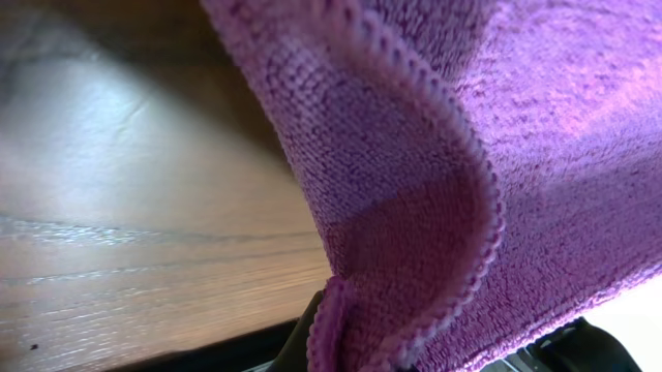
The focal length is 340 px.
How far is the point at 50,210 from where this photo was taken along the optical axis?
0.214 feet

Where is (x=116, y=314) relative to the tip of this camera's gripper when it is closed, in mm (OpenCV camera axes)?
(-74, 10, 20)

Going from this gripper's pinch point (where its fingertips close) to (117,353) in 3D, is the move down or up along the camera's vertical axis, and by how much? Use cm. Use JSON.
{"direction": "down", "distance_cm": 4.1}

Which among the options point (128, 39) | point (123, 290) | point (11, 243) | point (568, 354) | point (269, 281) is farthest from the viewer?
point (568, 354)

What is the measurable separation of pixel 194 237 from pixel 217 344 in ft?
0.462

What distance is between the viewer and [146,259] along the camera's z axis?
0.094 meters

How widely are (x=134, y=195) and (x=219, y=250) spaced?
0.132 feet

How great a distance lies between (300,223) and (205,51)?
0.071 meters

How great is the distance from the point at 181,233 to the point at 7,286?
4.0 centimetres

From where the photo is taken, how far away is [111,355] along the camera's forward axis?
147 mm

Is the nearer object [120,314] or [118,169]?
[118,169]

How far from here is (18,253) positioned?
0.072 metres

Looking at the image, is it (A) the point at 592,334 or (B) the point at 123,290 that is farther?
(A) the point at 592,334

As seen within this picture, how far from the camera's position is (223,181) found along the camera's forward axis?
7.9 cm

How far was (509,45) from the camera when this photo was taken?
75 millimetres

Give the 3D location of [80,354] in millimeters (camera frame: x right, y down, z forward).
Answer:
(-101, 67, 132)

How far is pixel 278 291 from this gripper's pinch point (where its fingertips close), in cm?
7.8

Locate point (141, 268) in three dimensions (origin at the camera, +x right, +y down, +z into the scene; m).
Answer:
(-0.056, 0.024, 0.097)

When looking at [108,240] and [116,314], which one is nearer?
[108,240]

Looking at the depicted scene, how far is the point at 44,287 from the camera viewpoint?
0.282 ft

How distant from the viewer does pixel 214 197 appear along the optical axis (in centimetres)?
8.3

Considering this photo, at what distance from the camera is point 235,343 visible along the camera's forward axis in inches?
8.32

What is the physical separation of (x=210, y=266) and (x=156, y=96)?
7.3 cm

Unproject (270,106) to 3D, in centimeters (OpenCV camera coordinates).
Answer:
(-1.1, -1.4, 5.9)

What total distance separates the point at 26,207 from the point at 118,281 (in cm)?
4.3

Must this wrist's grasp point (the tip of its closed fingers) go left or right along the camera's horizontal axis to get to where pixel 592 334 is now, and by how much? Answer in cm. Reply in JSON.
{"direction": "right", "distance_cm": 28.6}

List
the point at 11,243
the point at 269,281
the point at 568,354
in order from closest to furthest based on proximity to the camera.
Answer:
the point at 11,243 → the point at 269,281 → the point at 568,354
